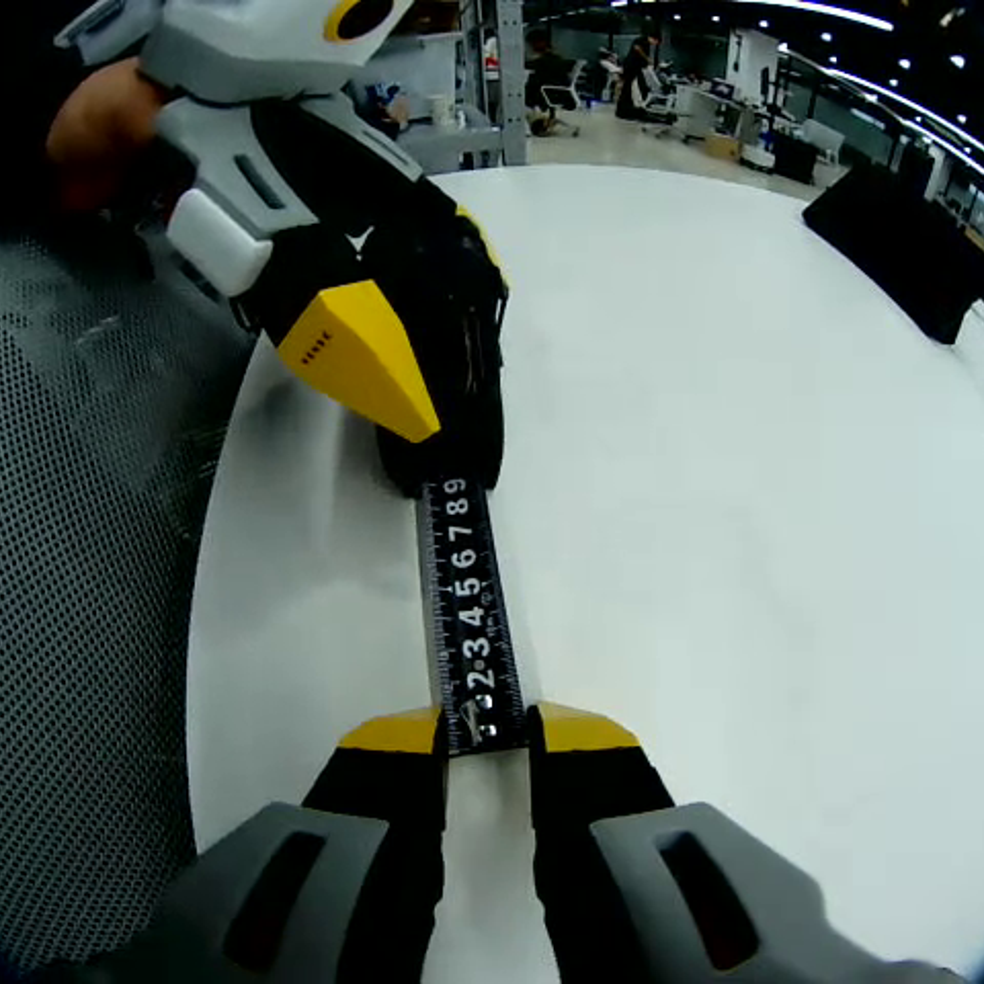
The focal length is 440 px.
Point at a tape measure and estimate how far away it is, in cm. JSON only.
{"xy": [470, 646], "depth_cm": 12.5}
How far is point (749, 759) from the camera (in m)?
0.108
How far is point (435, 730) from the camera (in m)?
0.090
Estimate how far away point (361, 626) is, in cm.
14.4
